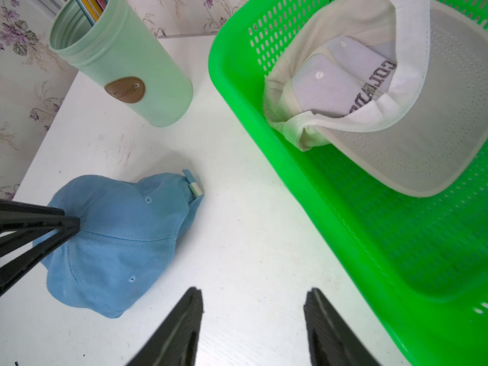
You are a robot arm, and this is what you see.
Input: distance from fingertips to the mint pencil cup? Reply in plain English.
Output: I estimate 29.5 cm.
Input: distance from fingertips to the blue cap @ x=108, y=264? Reply in plain English.
Output: I estimate 18.2 cm.
Input: distance from fingertips to the green basket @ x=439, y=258? Reply in plain English.
Output: I estimate 20.4 cm.
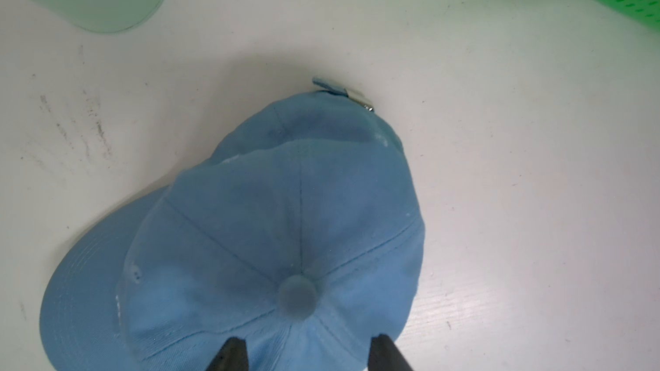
Input: distance from fingertips to the cap @ x=272, y=252? Reply in plain English.
Output: I estimate 3.6 cm.
Input: distance from fingertips to the brim @ x=85, y=347? Reply in plain English.
Output: I estimate 24.5 cm.
